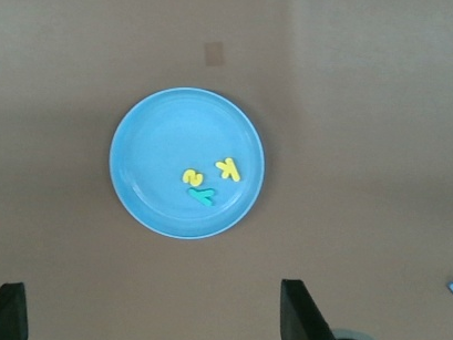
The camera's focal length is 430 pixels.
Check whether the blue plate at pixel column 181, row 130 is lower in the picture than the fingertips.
no
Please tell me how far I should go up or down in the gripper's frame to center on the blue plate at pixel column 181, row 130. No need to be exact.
up by 23 millimetres
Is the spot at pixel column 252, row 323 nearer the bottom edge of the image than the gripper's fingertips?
yes
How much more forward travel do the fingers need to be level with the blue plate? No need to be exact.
~398 millimetres
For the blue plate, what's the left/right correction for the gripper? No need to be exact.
right by 7 millimetres
